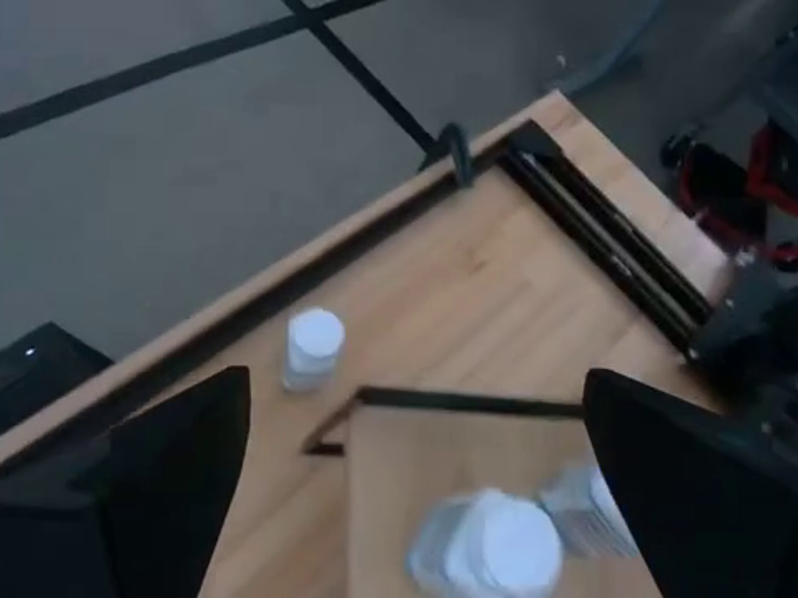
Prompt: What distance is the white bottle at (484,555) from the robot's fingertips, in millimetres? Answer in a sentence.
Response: The separation between the fingertips and the white bottle at (484,555) measures 150 mm.

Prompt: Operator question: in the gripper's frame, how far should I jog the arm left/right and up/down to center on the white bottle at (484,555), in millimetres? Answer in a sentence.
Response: To center the white bottle at (484,555) on the tool axis, the gripper moves 34 mm right and 122 mm down.

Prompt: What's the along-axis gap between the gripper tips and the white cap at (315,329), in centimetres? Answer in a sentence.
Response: To be level with the white cap at (315,329), the gripper must still advance 27.9 cm.

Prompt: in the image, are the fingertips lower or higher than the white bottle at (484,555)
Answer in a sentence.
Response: The fingertips are higher in the image.

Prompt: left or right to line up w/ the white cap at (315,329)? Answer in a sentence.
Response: With the gripper as reference, the white cap at (315,329) sits to the left.

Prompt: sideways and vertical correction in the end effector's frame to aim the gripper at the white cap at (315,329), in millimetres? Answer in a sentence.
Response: In the gripper's frame, pointing the fingers straight at the white cap at (315,329) calls for a shift of 60 mm left and 101 mm down.

